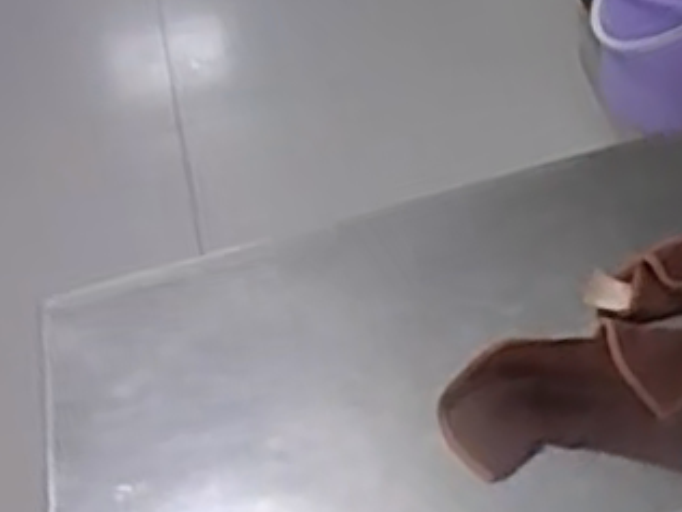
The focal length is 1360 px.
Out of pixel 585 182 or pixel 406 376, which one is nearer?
pixel 406 376

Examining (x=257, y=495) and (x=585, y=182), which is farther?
(x=585, y=182)

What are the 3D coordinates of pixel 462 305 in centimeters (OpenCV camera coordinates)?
(7.4, 3.0, 82.9)

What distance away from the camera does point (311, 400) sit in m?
0.785

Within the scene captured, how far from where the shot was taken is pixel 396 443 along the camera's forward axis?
29.63 inches

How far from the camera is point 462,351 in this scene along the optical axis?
796 mm

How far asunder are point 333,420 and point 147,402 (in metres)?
0.108

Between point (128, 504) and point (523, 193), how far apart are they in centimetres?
31.9

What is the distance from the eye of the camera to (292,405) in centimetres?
78.5

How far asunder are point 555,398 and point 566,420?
0.014m

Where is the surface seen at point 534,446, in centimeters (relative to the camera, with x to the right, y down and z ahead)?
(10.3, 10.2, 72.3)

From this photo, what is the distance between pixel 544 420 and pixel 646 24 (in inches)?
40.99

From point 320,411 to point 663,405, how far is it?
0.640ft

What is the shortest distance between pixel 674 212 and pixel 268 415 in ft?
0.992

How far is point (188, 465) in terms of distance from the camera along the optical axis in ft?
2.522

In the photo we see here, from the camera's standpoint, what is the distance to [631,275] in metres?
0.797

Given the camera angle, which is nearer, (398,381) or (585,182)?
(398,381)

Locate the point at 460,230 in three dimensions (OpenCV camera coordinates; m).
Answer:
(0.078, -0.017, 0.881)

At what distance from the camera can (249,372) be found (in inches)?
31.79

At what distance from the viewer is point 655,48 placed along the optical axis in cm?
168.9

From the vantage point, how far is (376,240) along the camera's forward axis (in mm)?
891
